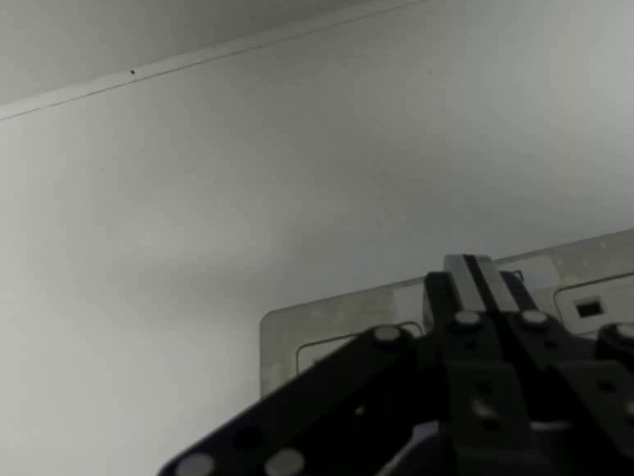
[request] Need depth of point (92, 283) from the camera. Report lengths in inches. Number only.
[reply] 8.9
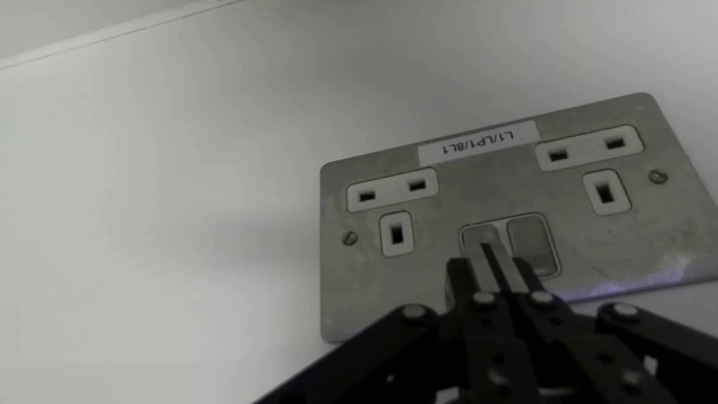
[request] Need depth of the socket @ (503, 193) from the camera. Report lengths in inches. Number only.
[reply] 7.5
